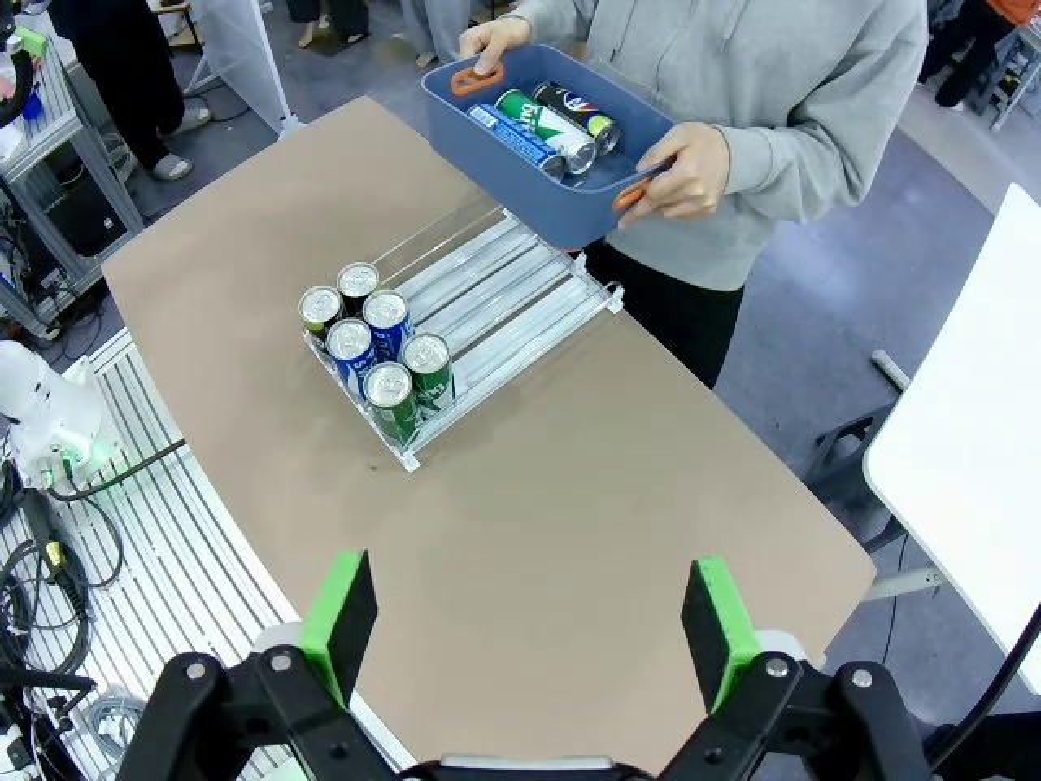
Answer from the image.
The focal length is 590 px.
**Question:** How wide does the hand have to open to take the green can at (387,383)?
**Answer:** approximately 4.7 cm

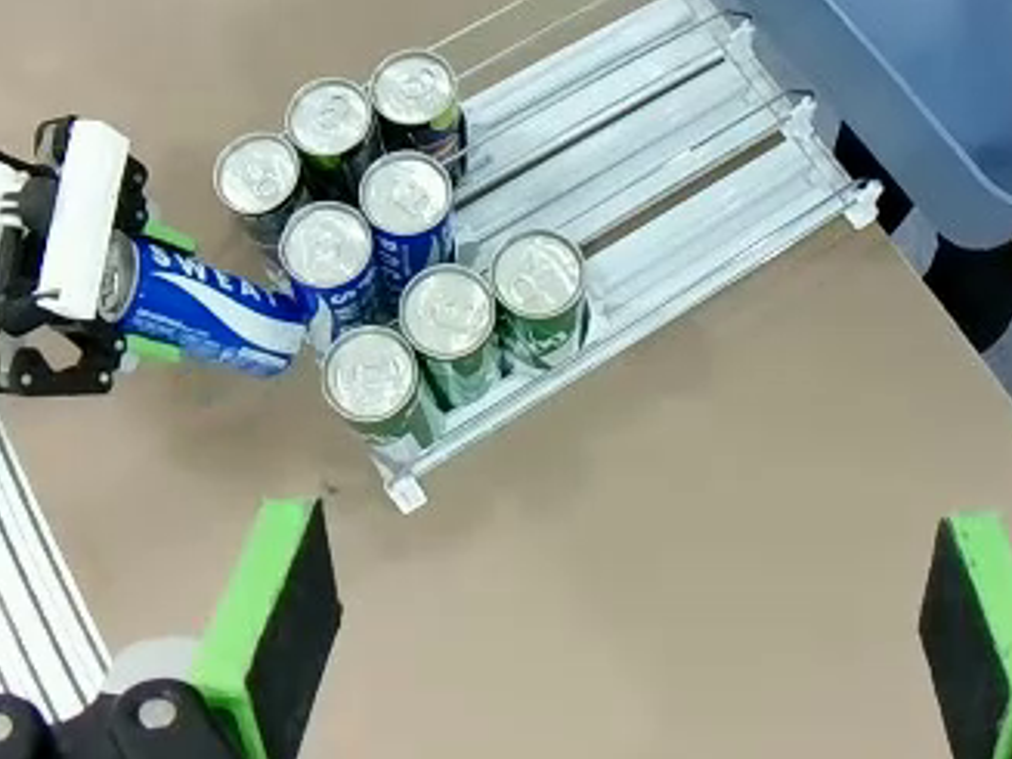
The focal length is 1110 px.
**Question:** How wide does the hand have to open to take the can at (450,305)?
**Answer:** approximately 4.6 cm

